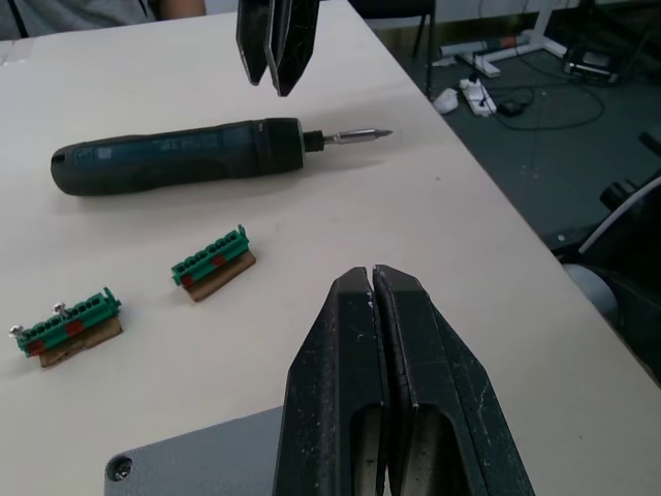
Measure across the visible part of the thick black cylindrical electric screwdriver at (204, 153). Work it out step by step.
Physical size ≈ 24.3 cm
Edges: (52, 173), (388, 131)
Size in the image = √((388 - 52)² + (173 - 131)²) = 339 px
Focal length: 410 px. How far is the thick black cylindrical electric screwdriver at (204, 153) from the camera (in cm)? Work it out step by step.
Distance = focal length · physical size / size in the image = 410 · 24.3 / 339 = 29.4 cm
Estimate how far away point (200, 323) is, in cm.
22.4
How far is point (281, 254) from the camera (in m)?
0.254
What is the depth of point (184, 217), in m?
0.276
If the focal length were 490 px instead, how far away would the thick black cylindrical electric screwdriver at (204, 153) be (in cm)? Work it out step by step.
Distance = focal length · physical size / size in the image = 490 · 24.3 / 339 = 35.1 cm
